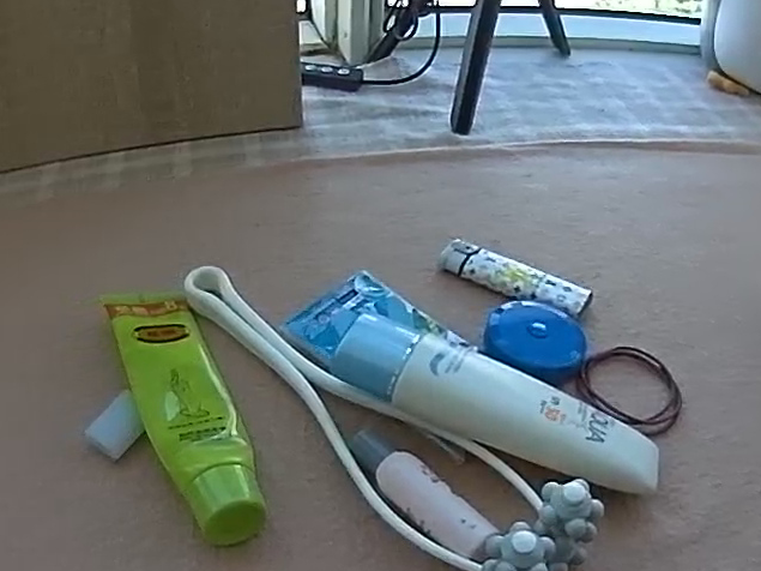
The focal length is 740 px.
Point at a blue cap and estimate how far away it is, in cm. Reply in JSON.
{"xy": [526, 337], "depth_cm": 34.6}
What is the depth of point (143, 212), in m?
0.420
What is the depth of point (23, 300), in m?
0.366
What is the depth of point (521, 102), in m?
0.542
